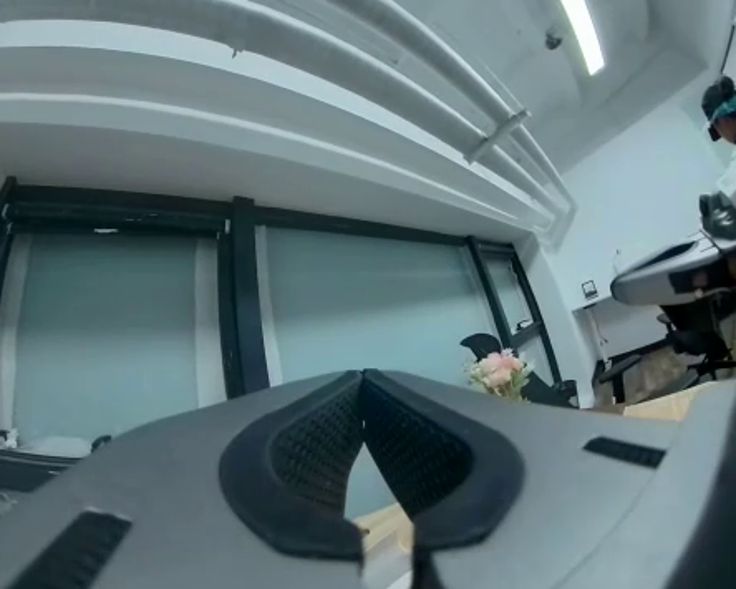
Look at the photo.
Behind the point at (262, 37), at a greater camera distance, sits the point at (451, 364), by 94.4 centimeters.
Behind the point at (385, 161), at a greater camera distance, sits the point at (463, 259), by 77.2 centimeters.
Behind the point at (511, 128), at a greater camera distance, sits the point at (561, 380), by 111.4 centimeters.
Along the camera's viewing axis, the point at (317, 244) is 111.2 centimeters out.
